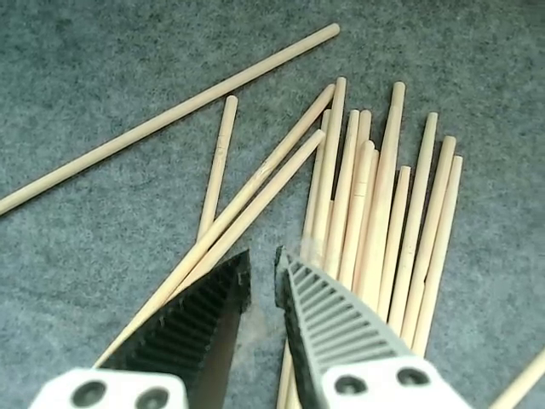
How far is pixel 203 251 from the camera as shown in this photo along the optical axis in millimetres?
158

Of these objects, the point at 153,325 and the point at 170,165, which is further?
the point at 170,165

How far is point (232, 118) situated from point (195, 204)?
0.041m

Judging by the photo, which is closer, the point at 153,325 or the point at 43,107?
the point at 153,325

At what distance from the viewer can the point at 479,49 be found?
18.5 cm

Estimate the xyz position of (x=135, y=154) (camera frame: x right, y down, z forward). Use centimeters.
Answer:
(-5.6, -2.0, 16.8)

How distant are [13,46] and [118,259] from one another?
0.345 feet

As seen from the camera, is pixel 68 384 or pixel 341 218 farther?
pixel 341 218

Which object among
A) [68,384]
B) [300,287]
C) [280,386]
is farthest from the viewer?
[280,386]

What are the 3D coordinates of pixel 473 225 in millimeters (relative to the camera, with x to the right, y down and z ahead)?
(93, 11, 174)

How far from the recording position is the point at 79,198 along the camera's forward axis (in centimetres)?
16.4

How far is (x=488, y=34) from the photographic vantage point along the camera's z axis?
0.187 meters

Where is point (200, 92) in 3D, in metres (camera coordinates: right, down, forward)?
(-0.029, -0.049, 0.174)

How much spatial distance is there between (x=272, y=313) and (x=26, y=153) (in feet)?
0.405

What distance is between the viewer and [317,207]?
0.162 m

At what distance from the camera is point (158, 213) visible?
166 mm

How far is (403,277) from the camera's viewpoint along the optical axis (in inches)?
6.44

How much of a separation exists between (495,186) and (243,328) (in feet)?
0.424

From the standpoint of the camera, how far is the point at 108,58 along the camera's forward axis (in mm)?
173

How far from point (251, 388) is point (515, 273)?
0.412 feet

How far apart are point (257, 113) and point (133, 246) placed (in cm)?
7.9

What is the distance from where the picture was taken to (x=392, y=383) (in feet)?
0.231

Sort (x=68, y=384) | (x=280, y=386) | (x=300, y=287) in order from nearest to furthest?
(x=68, y=384) → (x=300, y=287) → (x=280, y=386)
